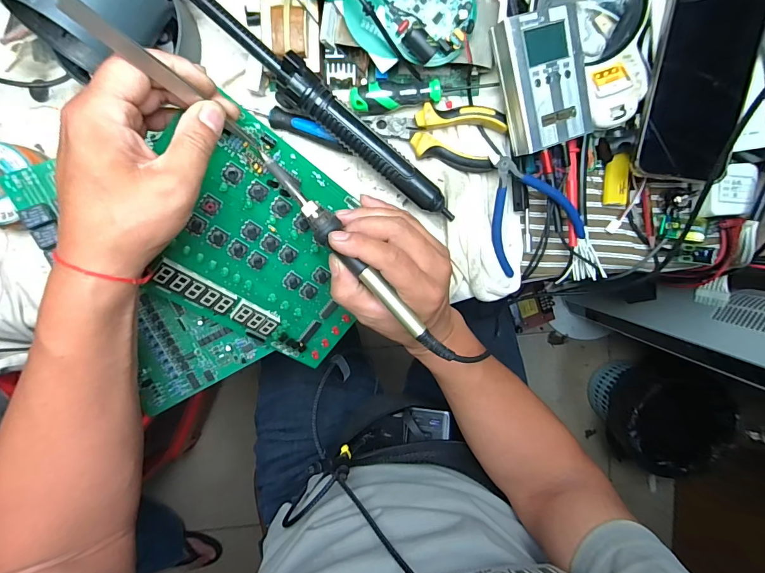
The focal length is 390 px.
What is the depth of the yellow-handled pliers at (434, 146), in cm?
35.1
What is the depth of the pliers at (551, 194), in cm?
36.3
